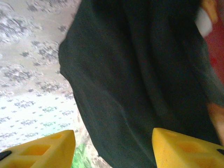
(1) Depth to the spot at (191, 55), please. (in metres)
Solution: ~0.09 metres
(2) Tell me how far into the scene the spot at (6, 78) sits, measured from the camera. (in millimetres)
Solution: ~281 millimetres
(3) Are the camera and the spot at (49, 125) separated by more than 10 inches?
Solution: Yes
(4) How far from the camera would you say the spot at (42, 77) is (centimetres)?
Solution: ~32 centimetres
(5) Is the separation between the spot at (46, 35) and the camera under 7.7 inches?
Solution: No
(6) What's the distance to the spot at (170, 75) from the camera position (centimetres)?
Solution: ~9 centimetres
